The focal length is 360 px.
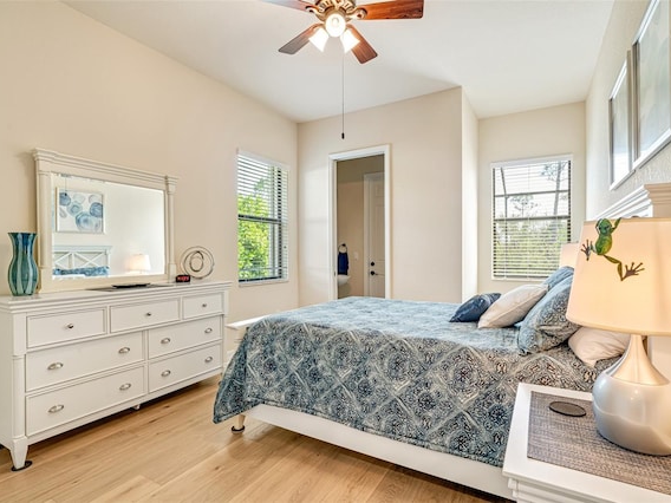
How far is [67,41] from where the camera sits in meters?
2.58

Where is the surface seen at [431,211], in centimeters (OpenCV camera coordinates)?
(107, -44, 397)

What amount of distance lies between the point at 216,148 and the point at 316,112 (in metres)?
1.43

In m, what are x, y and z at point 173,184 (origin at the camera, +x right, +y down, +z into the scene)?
(-1.45, -0.60, 3.22)

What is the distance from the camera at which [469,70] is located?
3460 millimetres

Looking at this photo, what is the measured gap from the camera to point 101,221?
2.78 metres

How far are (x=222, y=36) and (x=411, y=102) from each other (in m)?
2.12

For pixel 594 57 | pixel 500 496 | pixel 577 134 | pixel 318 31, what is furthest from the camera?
pixel 577 134

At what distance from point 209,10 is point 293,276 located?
3030mm

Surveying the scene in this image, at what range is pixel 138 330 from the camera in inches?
102

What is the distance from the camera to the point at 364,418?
1.84 meters

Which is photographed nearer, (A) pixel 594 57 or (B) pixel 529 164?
(A) pixel 594 57

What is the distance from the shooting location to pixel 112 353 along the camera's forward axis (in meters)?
2.44

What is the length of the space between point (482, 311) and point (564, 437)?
1130 millimetres

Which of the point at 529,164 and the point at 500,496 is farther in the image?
the point at 529,164

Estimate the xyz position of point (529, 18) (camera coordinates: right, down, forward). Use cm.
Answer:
(147, -177, 271)

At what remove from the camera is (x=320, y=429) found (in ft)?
6.63

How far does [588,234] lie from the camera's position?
3.28ft

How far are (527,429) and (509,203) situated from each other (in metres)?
4.17

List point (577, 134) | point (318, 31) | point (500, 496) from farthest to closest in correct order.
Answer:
point (577, 134), point (318, 31), point (500, 496)

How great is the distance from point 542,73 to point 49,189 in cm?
435

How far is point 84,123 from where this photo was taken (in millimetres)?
2684

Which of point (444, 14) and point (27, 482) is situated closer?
point (27, 482)
